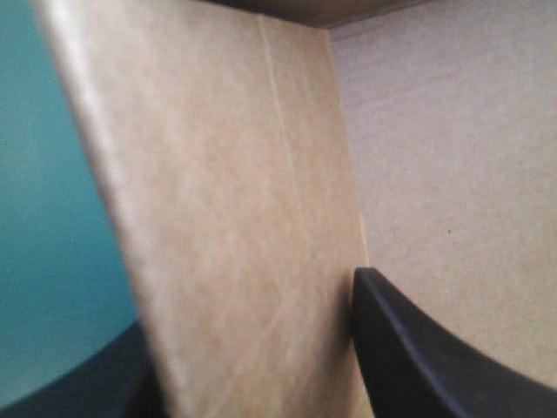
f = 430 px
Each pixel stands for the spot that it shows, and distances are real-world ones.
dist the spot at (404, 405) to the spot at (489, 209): 9 centimetres.
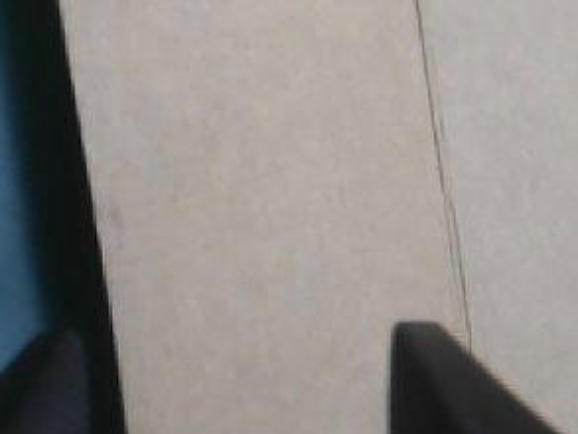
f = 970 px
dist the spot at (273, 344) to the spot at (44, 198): 6 centimetres.
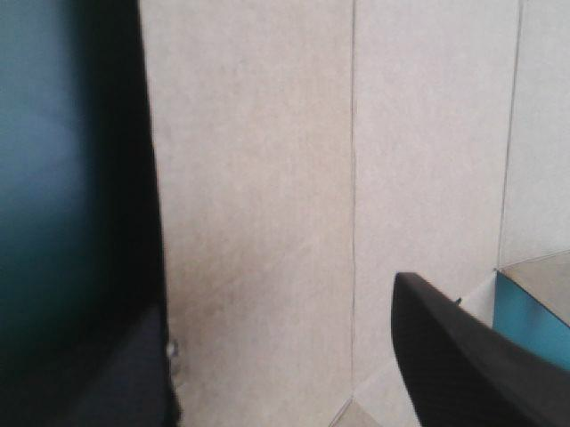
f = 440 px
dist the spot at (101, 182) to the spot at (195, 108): 3 centimetres.
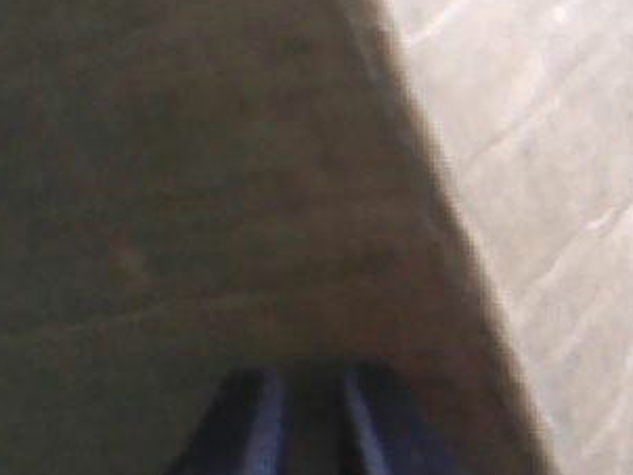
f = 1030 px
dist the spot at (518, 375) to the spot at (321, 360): 2 centimetres.
